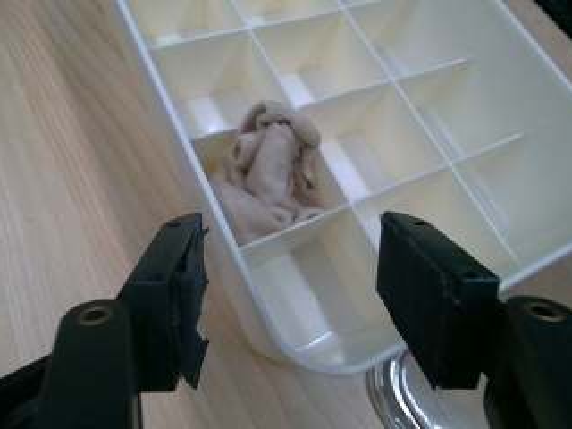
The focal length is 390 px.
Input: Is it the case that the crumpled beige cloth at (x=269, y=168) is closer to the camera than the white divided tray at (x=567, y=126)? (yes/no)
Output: Yes
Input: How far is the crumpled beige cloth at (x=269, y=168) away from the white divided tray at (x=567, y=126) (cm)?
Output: 16.8 cm
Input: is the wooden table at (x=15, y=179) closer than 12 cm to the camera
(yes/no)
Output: No
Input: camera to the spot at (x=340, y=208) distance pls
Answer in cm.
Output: 19.0 cm
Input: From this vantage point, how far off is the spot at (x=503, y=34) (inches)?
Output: 9.1 in
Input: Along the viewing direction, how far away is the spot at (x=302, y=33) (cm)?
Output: 23.8 cm
